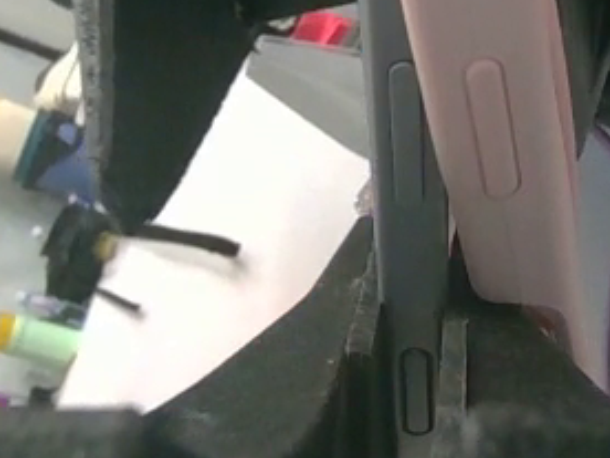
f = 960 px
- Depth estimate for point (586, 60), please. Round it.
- 14 cm or so.
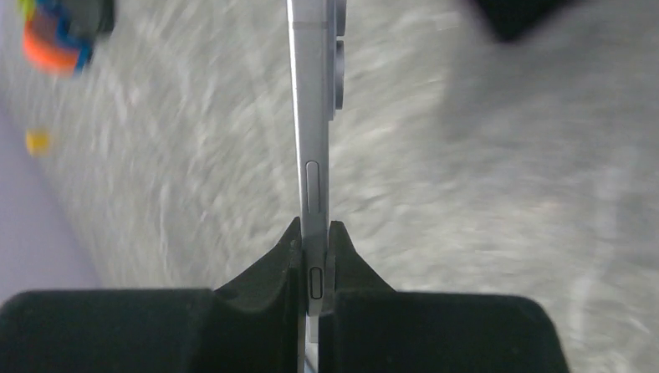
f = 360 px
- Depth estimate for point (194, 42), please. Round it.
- 32 cm or so.
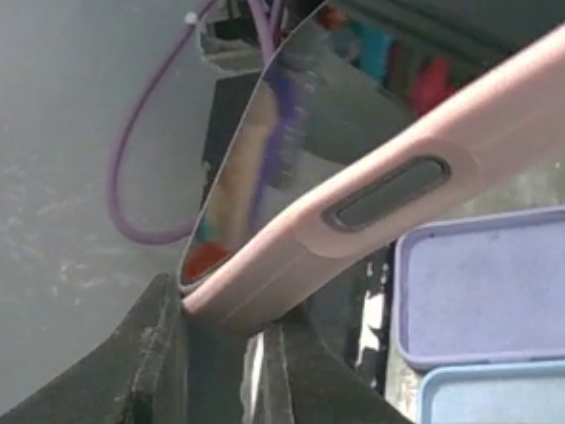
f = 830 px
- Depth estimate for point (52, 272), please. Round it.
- 52 cm or so.
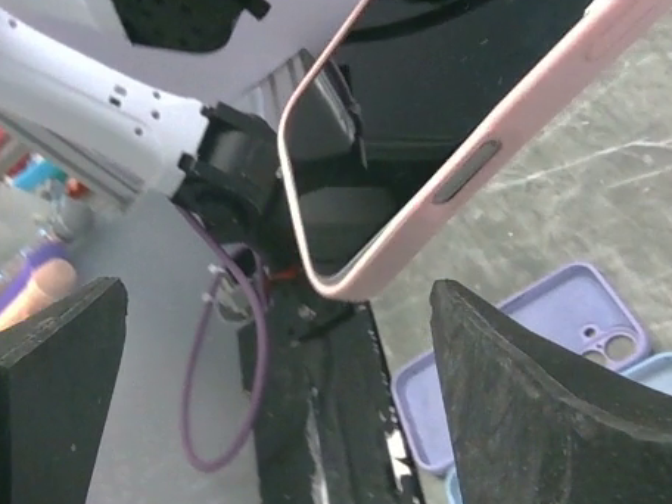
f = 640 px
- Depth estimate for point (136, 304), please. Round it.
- 69 cm or so.
